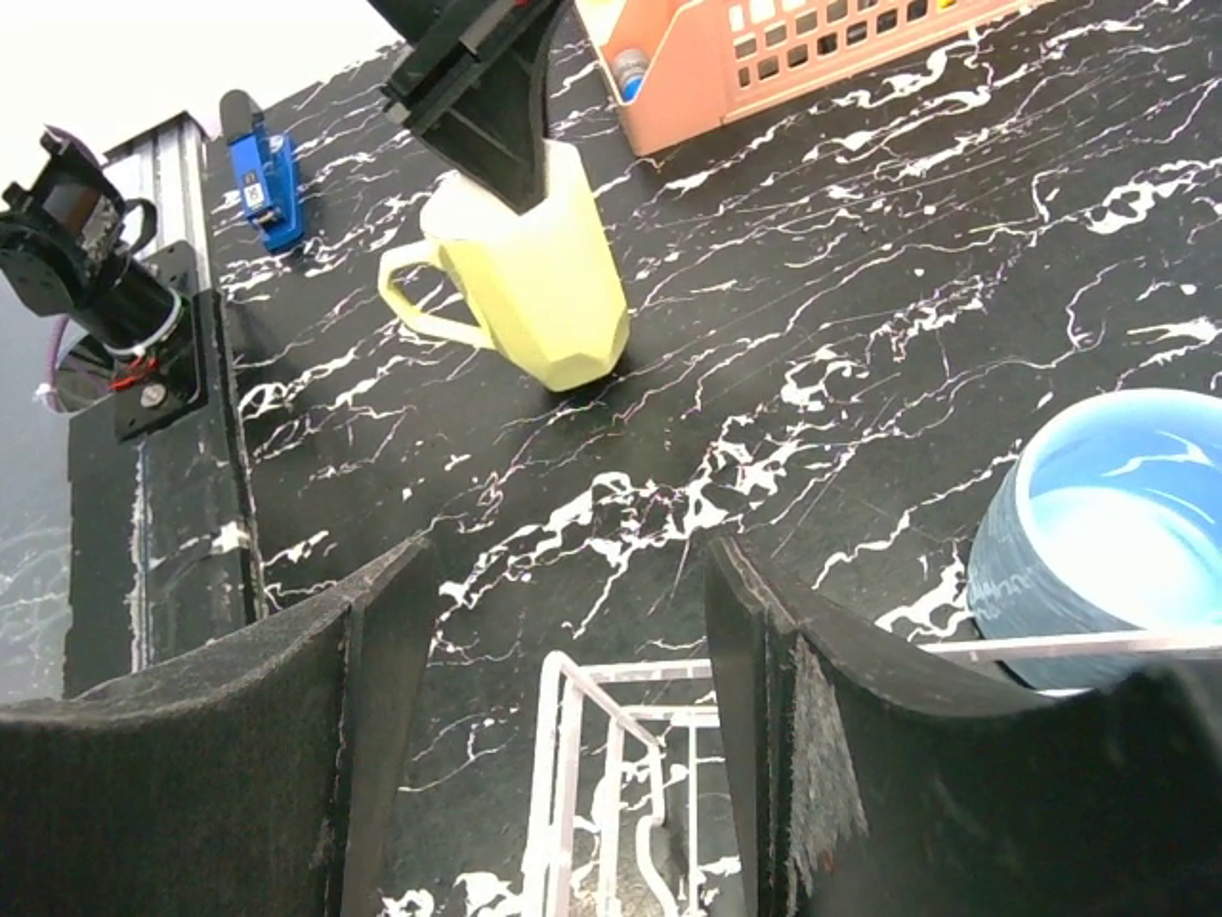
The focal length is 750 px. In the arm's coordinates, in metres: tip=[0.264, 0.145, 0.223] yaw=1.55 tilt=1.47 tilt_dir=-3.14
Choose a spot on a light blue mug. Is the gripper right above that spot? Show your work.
Light blue mug: at (1100, 530)
Spot straight below the gripper: (713, 764)
Offset right in the picture ~ 0.174 m
Offset up in the picture ~ 0.079 m
Picture right, in the arm's axes = (cos(yaw), sin(yaw)) = (cos(1.55), sin(1.55)) = (0.021, 1.000)
Picture up, in the arm's axes = (-sin(yaw), cos(yaw)) = (-1.000, 0.021)
Move = offset right * picture right + offset up * picture up = 0.174 * (0.021, 1.000) + 0.079 * (-1.000, 0.021) = (-0.075, 0.176) m
New position = tip + move = (0.264, 0.145) + (-0.075, 0.176) = (0.189, 0.321) m
Distance to move = sqrt((-0.075)**2 + 0.176**2) = 0.191 m
Lined up (within 0.02 m)? 0.191 >= 0.02, so no
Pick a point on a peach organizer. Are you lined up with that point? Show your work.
Peach organizer: at (728, 58)
Spot straight below the gripper: (713, 764)
Offset right in the picture ~ 0.056 m
Offset up in the picture ~ 0.418 m
Picture right, in the arm's axes = (cos(yaw), sin(yaw)) = (cos(1.55), sin(1.55)) = (0.021, 1.000)
Picture up, in the arm's axes = (-sin(yaw), cos(yaw)) = (-1.000, 0.021)
Move = offset right * picture right + offset up * picture up = 0.056 * (0.021, 1.000) + 0.418 * (-1.000, 0.021) = (-0.417, 0.065) m
New position = tip + move = (0.264, 0.145) + (-0.417, 0.065) = (-0.153, 0.210) m
Distance to move = sqrt((-0.417)**2 + 0.065**2) = 0.422 m
Lined up (within 0.02 m)? 0.422 >= 0.02, so no
